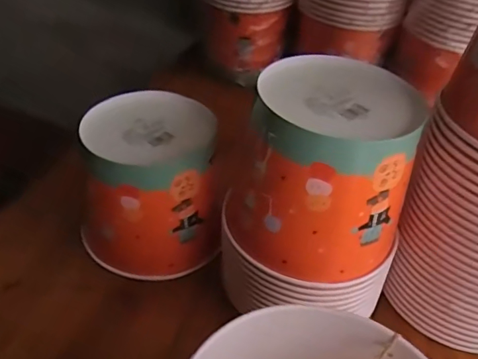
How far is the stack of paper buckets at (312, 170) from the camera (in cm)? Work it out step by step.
Edges: (343, 57), (282, 305)
True size ≈ 22.2 cm
Size in the image = √((343 − 282)² + (305 − 57)²) = 255 px
Focal length ≈ 480 px
Distance = focal length × true size / size in the image = 480 × 22.2 / 255 = 41.8 cm
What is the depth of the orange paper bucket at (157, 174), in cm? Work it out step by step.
Edges: (148, 90), (148, 280)
True size ≈ 19.3 cm
Size in the image = 280 − 90 = 190 px
Distance = focal length × true size / size in the image = 480 × 19.3 / 190 = 48.8 cm
